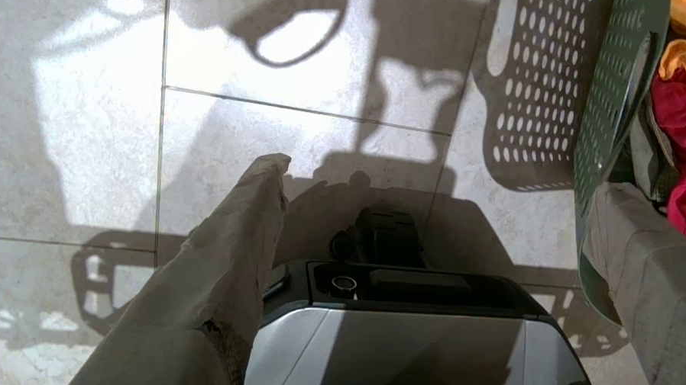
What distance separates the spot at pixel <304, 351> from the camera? 41.4 cm.
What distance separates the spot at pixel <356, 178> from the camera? 66.4 cm.
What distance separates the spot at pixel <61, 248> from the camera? 64.2 cm.
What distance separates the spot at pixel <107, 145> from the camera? 60.7 cm.
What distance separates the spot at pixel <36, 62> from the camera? 56.7 cm.
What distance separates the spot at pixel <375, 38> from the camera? 61.5 cm.
